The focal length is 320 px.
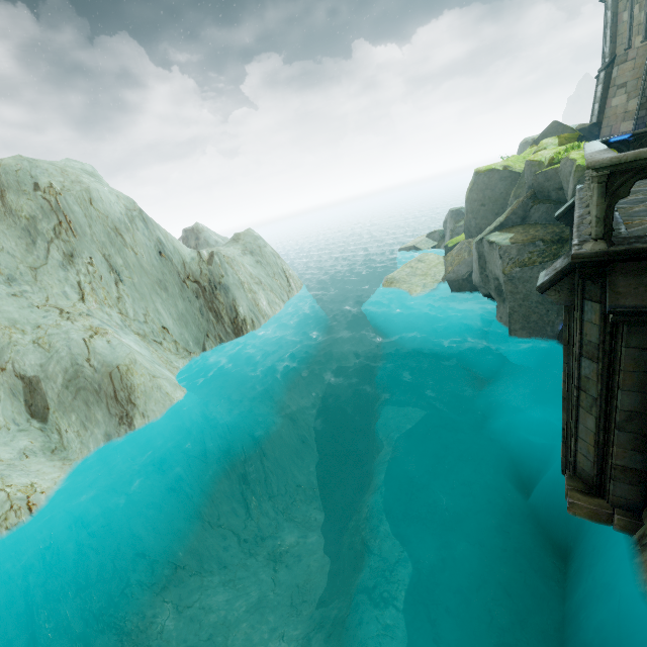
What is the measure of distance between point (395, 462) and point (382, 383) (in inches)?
261

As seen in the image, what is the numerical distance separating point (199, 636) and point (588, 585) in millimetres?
12307

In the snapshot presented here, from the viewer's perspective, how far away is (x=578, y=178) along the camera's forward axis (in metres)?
11.5

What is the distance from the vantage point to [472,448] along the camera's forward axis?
13844mm

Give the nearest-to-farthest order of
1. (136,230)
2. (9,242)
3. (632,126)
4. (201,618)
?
(201,618) → (9,242) → (136,230) → (632,126)

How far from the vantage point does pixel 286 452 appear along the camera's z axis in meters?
19.5

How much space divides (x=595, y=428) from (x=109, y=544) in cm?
1560

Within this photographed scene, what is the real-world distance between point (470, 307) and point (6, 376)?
22.7 metres

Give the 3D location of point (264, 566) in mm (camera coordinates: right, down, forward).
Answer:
(-2721, 11185, 14883)

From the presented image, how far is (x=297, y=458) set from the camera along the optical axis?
2012cm

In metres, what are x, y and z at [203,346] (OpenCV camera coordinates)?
(-8.12, 1.54, 21.92)

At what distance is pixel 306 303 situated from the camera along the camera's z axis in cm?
3092

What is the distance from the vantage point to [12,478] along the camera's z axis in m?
11.7

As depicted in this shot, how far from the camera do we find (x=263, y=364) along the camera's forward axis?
74.9ft

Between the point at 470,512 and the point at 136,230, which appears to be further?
the point at 136,230

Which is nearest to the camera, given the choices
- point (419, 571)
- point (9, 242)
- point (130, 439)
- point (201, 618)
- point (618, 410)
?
point (618, 410)

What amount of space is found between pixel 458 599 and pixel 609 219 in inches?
407

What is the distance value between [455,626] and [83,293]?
69.6 ft

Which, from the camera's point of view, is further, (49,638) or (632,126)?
(632,126)

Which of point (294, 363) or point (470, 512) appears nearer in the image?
point (470, 512)

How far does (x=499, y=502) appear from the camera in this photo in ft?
37.4

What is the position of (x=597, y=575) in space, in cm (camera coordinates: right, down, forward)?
(600, 551, 707)

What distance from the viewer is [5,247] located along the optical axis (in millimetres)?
16484
